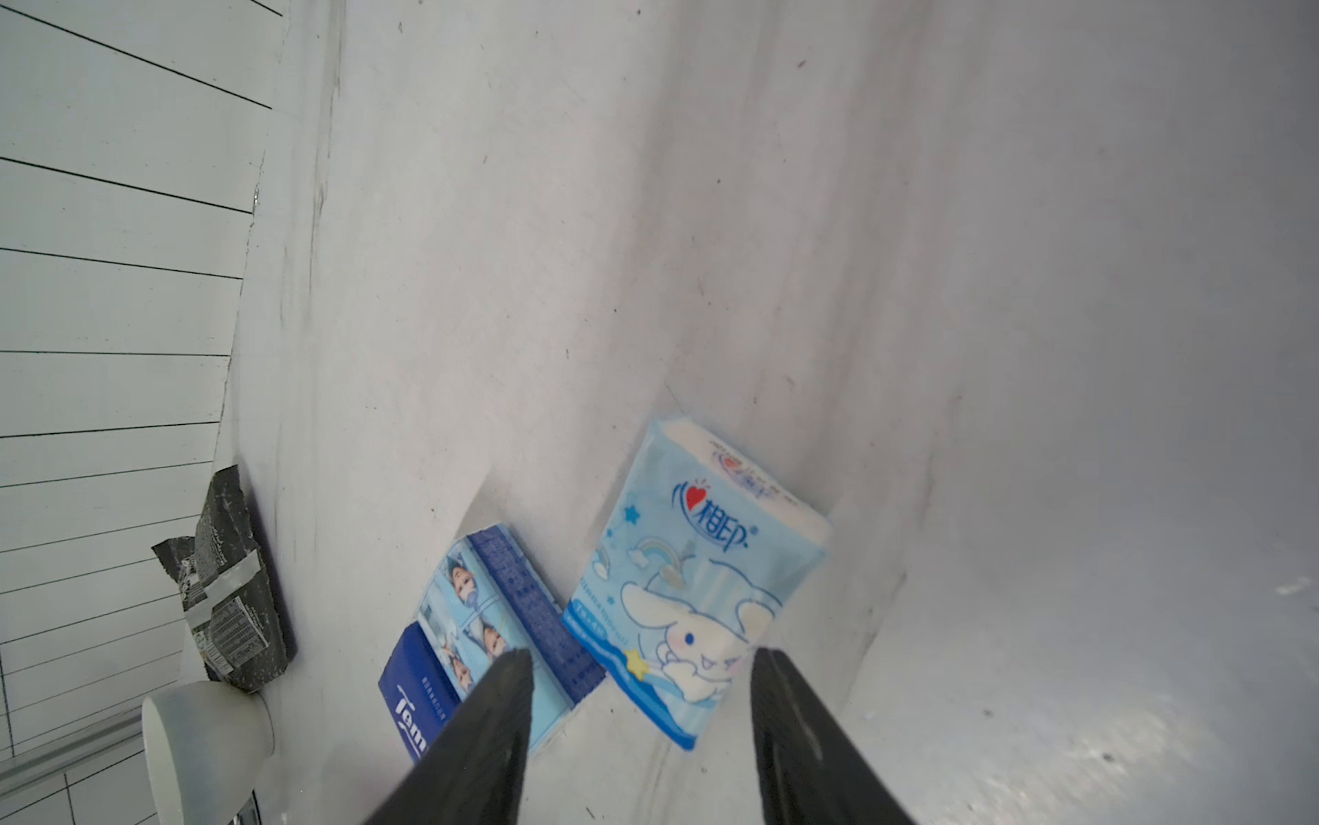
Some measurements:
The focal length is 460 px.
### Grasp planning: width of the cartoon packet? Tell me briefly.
Best guess: 4.9 cm.

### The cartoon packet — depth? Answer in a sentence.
That's 11.8 cm.

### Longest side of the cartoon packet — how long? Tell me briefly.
Estimated 7.2 cm.

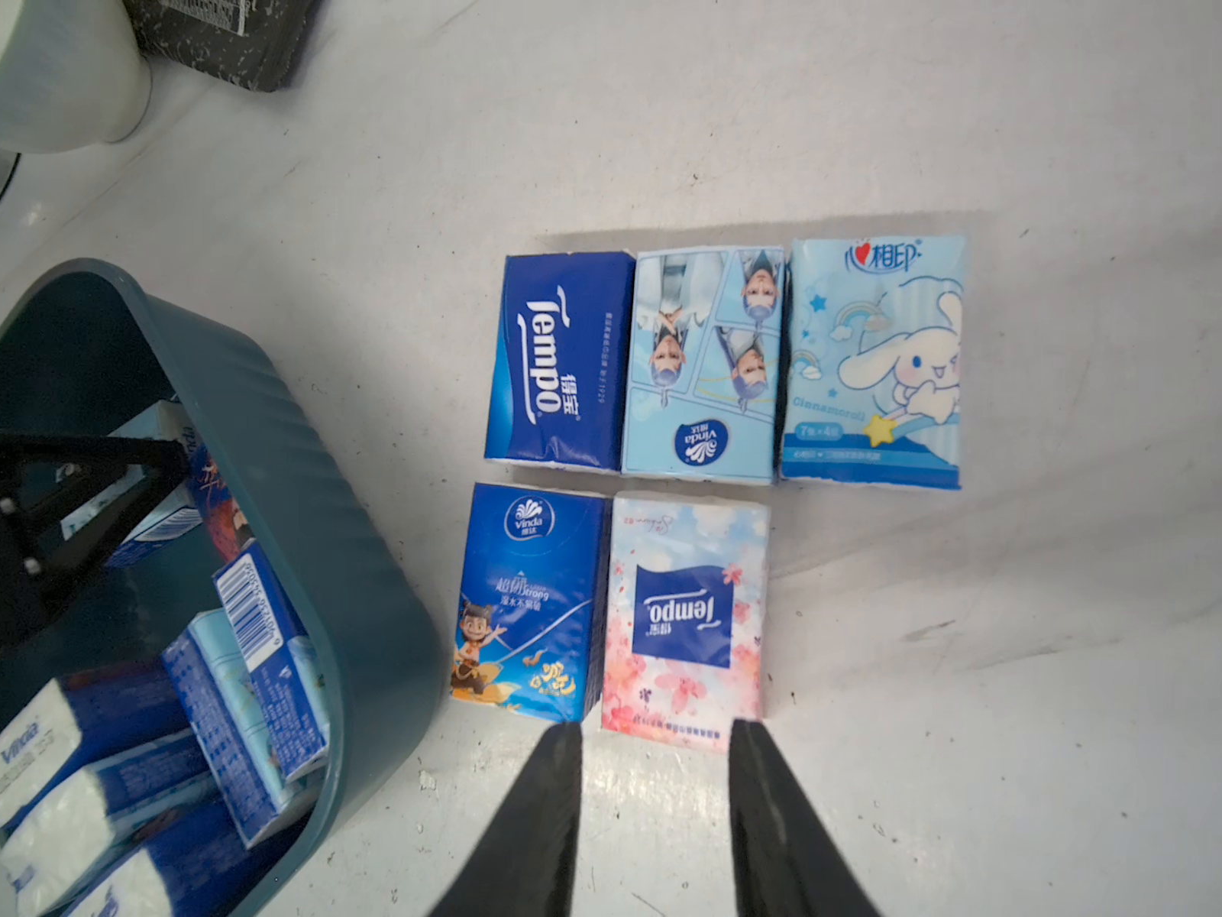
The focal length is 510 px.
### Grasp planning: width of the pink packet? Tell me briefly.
Best guess: 5.1 cm.

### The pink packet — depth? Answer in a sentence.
That's 16.7 cm.

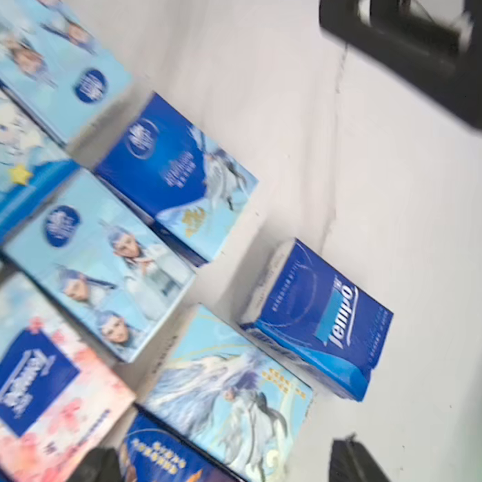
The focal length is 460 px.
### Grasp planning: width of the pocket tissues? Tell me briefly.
Best guess: 4.7 cm.

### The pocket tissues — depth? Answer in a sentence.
That's 19.1 cm.

